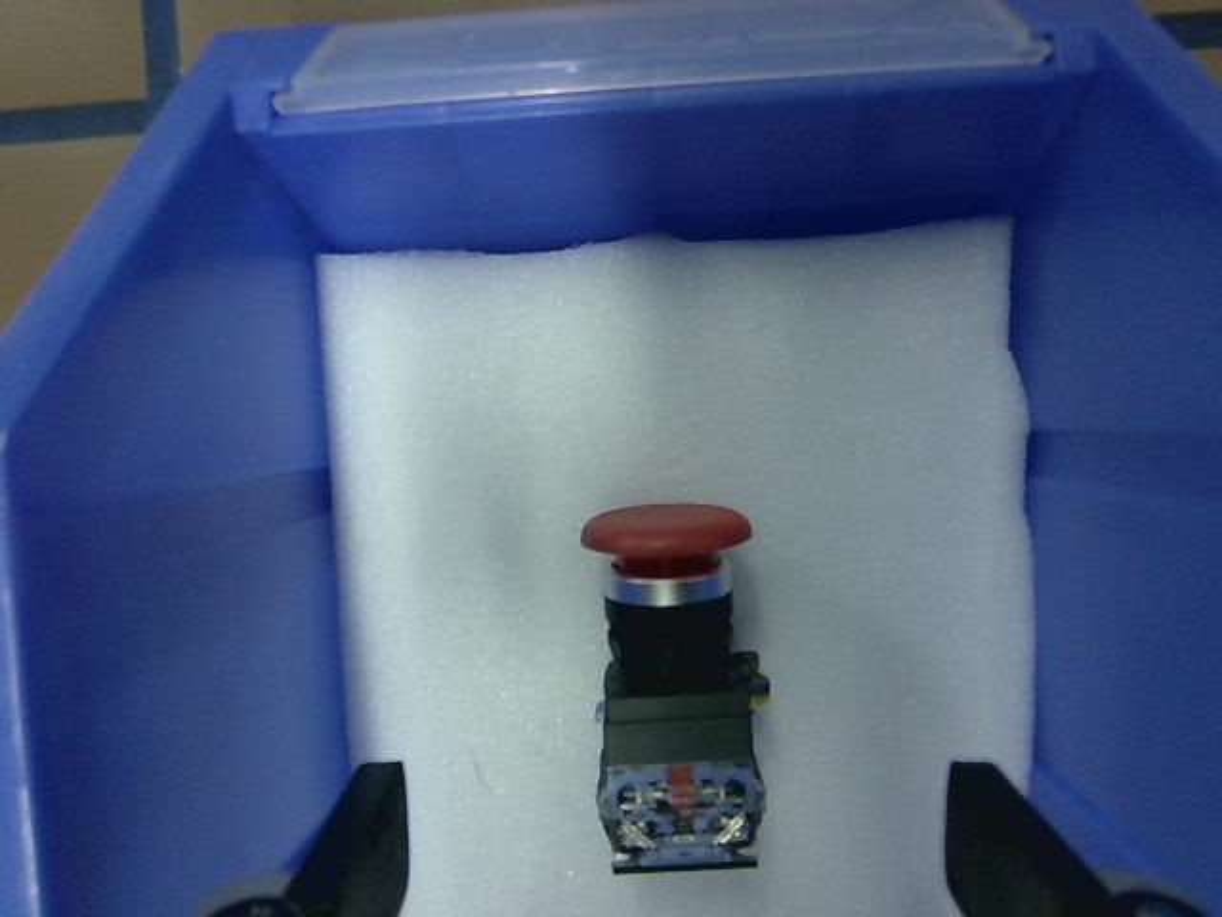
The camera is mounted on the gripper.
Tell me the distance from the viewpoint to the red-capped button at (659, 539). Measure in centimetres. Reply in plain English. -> The red-capped button at (659, 539) appears at a camera distance of 18.5 centimetres.
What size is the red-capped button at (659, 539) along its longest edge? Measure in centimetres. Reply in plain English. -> Along its longest axis, the red-capped button at (659, 539) measures 3.6 centimetres.
